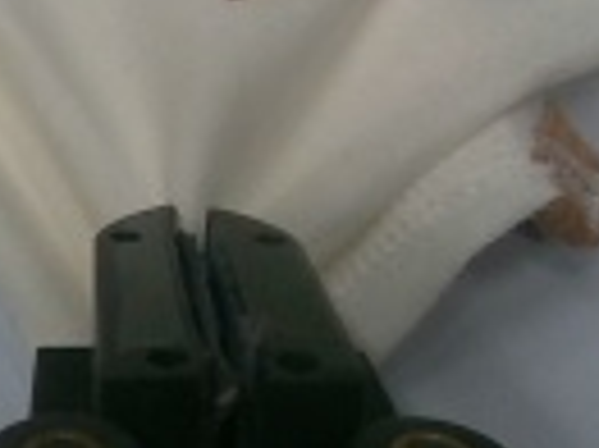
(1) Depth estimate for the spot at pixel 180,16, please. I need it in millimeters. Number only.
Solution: 106
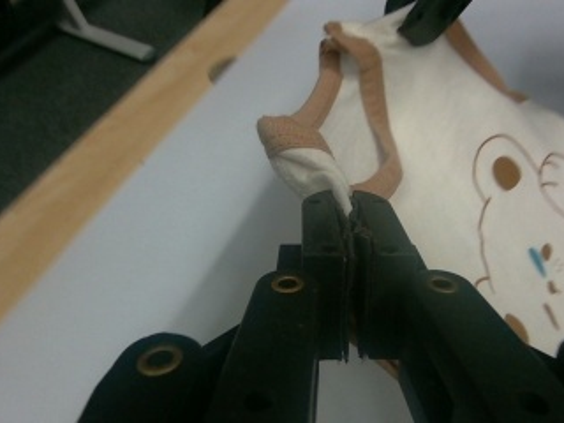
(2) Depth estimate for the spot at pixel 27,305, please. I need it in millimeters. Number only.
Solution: 274
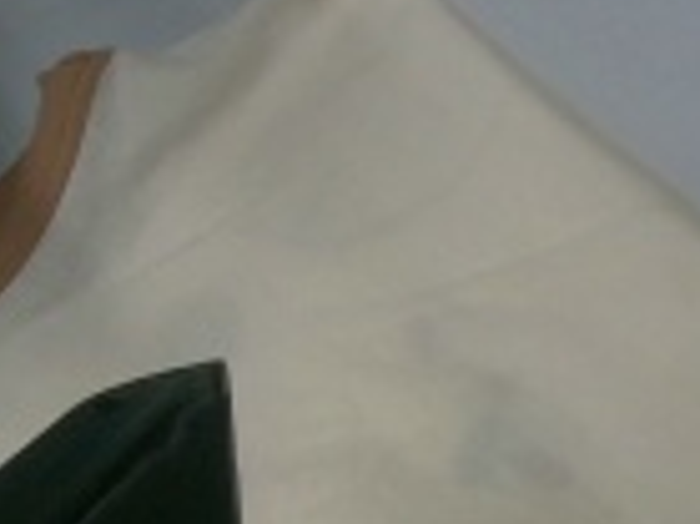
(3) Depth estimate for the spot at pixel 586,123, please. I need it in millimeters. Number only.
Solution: 262
